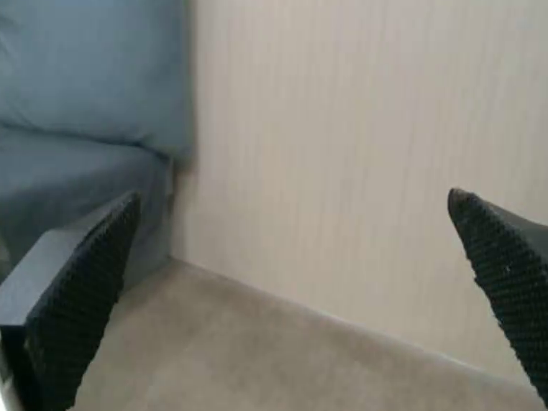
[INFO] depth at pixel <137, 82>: 34.5 inches
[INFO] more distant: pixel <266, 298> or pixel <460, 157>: pixel <266, 298>
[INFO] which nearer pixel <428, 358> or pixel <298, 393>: pixel <298, 393>
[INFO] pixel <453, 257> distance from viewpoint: 30.9 inches
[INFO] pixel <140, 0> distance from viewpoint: 33.0 inches
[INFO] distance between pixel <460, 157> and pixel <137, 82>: 30.0 inches
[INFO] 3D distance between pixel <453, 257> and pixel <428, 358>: 7.9 inches
